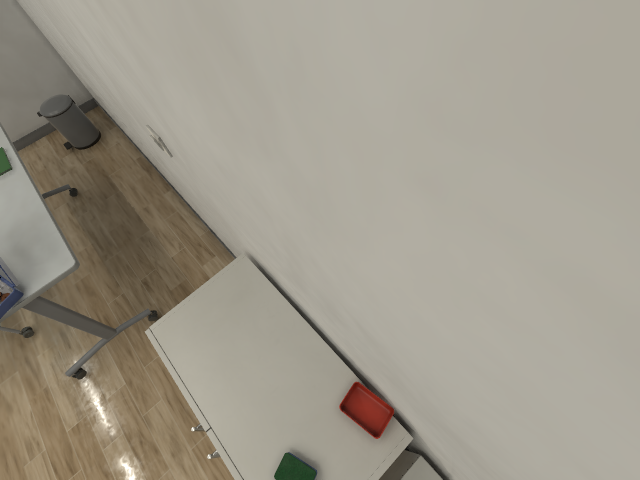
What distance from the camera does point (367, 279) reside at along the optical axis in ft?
1.219

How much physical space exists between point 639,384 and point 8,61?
380.3 cm

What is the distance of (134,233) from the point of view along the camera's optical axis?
93.19 inches

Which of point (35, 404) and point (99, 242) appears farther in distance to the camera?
point (99, 242)

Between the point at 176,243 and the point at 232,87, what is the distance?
7.124ft

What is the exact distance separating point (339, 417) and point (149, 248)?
1.863 meters

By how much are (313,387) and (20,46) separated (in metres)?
3.377

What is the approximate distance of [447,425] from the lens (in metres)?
0.543

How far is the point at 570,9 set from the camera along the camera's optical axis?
8.9 cm

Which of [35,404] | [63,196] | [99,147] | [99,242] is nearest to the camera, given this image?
[35,404]

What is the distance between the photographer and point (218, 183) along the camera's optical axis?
74.0 centimetres

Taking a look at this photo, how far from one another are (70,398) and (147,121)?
1.698m

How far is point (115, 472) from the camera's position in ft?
5.380

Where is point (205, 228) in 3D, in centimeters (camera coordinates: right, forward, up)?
(-78.8, 232.0, 7.9)

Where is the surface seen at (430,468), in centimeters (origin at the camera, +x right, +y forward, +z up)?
(33.5, 102.3, -69.3)

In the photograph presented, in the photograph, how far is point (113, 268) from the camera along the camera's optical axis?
2.239m

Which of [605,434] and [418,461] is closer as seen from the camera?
[605,434]

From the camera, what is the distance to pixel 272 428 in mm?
947

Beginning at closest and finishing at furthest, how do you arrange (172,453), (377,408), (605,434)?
(605,434) < (377,408) < (172,453)

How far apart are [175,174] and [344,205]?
144.1 cm

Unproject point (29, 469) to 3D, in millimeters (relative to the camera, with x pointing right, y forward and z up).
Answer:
(-1454, 1689, -1149)

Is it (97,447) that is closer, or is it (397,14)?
(397,14)

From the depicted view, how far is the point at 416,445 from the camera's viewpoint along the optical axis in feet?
3.647
